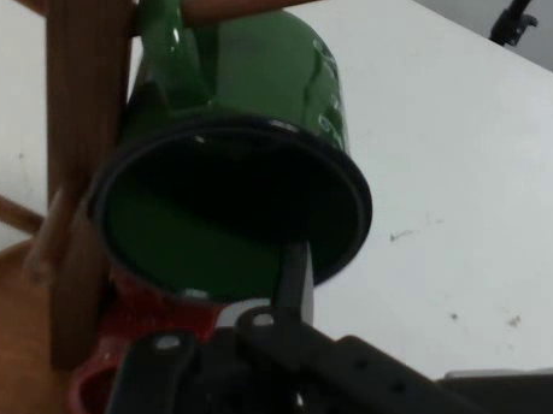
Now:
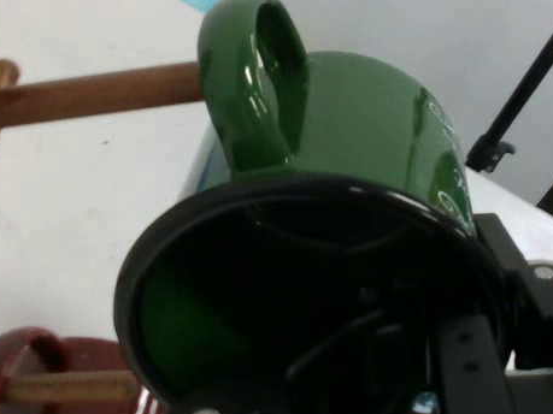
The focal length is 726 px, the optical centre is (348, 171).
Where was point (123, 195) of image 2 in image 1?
hidden
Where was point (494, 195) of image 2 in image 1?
[520, 67]
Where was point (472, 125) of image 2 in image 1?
[494, 0]
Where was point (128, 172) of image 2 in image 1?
hidden
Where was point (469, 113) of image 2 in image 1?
out of view
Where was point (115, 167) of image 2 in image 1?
hidden
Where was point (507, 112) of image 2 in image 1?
out of view
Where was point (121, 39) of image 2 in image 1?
out of view
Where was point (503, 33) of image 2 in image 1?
out of view
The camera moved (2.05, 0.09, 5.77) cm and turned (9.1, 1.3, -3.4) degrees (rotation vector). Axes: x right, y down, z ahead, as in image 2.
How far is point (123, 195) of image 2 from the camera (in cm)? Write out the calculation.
Same point in image 1: hidden, so can't triangulate
Estimated depth ≈ 48.6 cm
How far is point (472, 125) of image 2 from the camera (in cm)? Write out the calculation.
Same point in image 1: (494, 0)
Lens distortion: small
Corrected for the turn = (494, 0) rotated by (-9.1, -1.3, 3.4) degrees = (480, 127)
Parallax in x = 480 − 472 = 8 px, too small to triangulate
Estimated depth ≈ 115.3 cm
